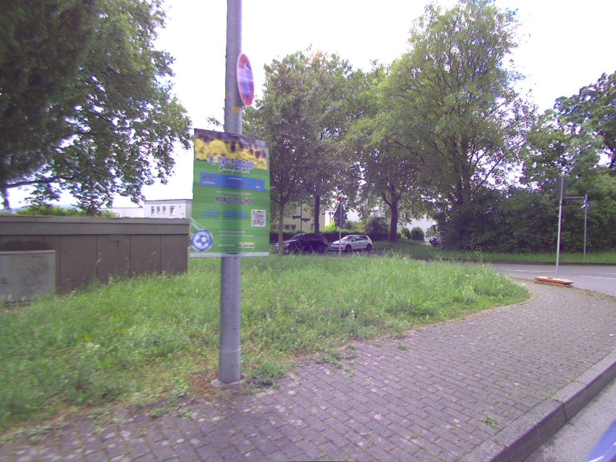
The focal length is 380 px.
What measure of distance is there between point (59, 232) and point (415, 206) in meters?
42.9

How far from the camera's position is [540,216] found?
69.3ft

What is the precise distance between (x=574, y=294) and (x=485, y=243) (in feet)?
59.0

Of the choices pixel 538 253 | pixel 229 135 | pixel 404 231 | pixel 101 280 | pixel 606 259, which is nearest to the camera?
pixel 229 135

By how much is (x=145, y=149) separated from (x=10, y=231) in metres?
17.9

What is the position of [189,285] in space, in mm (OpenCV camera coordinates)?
(-2035, 898, 6710)

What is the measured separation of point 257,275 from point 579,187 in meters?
19.0

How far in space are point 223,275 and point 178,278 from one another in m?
1.01

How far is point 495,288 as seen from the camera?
7.29m

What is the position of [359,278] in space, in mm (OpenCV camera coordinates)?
(932, 815, 6784)

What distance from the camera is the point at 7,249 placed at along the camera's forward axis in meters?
6.99

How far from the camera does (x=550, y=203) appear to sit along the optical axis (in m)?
20.4

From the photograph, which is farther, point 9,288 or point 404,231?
point 404,231

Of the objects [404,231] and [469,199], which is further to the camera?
[404,231]

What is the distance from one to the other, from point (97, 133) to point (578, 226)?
27.7 metres

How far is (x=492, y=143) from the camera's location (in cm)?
2086

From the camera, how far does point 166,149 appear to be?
24.7 m

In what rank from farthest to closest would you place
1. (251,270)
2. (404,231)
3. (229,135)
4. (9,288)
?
1. (404,231)
2. (251,270)
3. (9,288)
4. (229,135)

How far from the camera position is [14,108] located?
5453mm

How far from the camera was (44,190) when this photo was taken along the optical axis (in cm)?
2851

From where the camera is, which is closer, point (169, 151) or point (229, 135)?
point (229, 135)

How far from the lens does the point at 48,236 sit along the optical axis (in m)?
7.48

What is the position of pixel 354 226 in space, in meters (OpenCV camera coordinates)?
(7.28, -0.71, 58.95)
